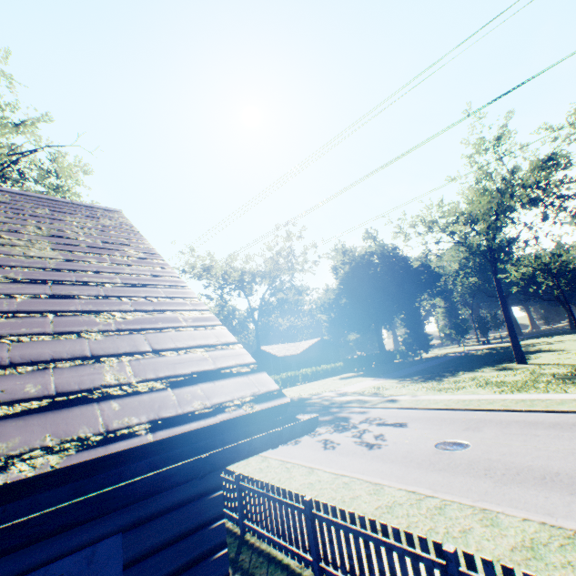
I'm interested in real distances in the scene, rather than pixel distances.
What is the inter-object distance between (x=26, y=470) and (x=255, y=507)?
6.77 meters

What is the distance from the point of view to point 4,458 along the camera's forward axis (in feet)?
4.19

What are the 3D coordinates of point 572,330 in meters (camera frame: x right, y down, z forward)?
(64.99, 9.82, 66.54)

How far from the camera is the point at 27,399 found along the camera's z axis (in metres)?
1.58

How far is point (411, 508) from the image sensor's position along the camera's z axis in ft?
21.7

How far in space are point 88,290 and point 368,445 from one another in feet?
38.9

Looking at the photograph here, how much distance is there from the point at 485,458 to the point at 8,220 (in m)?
12.5

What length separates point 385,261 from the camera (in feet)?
175

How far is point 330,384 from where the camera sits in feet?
117

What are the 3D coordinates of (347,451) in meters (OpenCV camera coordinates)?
(2.28, 6.33, 11.24)

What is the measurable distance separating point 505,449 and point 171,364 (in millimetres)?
11357

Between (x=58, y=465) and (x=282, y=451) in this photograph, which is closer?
(x=58, y=465)

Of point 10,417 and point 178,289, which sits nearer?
point 10,417

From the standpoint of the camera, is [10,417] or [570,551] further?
[570,551]

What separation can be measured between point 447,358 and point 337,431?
38.3 m

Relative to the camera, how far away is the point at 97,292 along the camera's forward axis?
2.93 metres

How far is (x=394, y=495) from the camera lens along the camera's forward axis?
728cm

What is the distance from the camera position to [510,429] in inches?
428

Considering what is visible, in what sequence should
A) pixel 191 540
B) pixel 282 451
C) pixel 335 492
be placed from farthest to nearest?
pixel 282 451 → pixel 335 492 → pixel 191 540

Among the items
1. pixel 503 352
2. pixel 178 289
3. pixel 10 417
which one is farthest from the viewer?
pixel 503 352

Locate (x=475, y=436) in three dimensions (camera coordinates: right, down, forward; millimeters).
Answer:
(6876, 5450, 10693)

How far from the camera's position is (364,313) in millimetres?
52461

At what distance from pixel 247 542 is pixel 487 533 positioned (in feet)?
15.9
